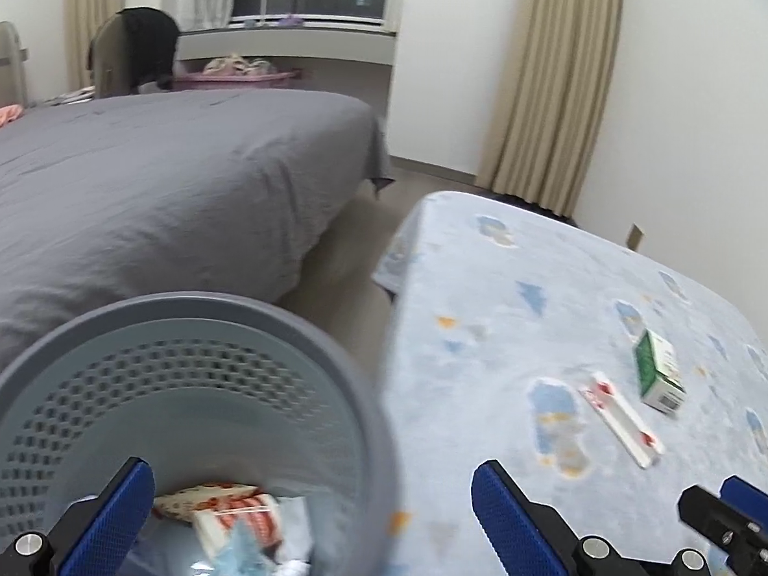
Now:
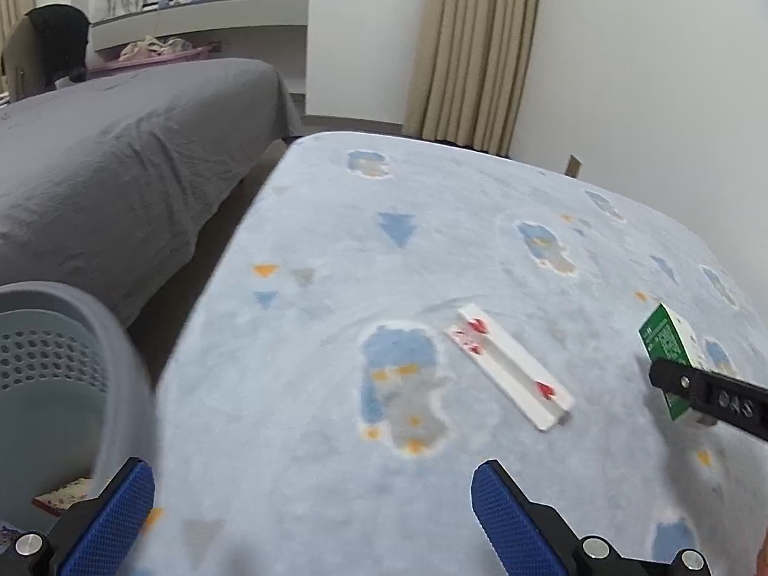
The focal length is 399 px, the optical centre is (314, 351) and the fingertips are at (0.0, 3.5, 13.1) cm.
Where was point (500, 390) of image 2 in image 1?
[617, 437]
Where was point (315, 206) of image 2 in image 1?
[468, 268]
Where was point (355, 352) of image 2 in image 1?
[525, 399]
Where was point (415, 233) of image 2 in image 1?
[547, 305]
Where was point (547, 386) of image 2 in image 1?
[649, 436]
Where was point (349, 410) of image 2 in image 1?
[529, 443]
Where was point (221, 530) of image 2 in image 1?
[458, 531]
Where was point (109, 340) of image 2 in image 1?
[346, 364]
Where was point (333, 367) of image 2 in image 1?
[513, 409]
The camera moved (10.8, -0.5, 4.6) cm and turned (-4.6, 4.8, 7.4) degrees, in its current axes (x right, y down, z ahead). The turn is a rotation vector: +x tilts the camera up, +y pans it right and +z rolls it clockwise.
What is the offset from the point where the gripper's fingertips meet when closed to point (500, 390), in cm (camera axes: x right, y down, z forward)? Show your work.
Match in image 1: (617, 437)
Lens distortion: too large to triangulate
Depth by eye ≈ 20.3 cm
Right of the camera ≈ 10.3 cm
Down from the camera ≈ 2.2 cm
Offset = (right, down, depth) − fingertips = (10.3, 2.2, 20.3) − (0.0, 3.5, 13.1) = (10.3, -1.3, 7.2) cm
Between the fingers? no
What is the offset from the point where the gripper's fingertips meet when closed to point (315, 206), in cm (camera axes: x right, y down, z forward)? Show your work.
Match in image 1: (468, 268)
Lens distortion: too large to triangulate
Depth by eye ≈ 33.0 cm
Right of the camera ≈ 0.1 cm
Down from the camera ≈ -12.5 cm
Offset = (right, down, depth) − fingertips = (0.1, -12.5, 33.0) − (0.0, 3.5, 13.1) = (0.1, -16.0, 19.9) cm
Between the fingers? no
